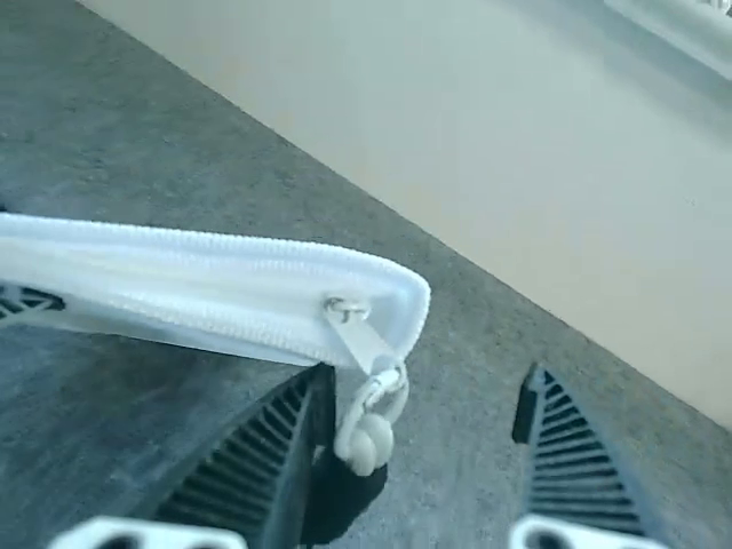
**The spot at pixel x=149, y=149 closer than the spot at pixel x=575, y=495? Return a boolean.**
false

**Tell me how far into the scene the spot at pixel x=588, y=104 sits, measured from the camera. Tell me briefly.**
The z-distance from the camera to the spot at pixel x=588, y=104 is 0.437 meters.

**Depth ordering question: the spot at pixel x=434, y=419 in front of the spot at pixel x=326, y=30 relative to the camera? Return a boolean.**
true

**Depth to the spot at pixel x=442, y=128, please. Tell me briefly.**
In this image, the depth of the spot at pixel x=442, y=128 is roughly 0.478 meters.

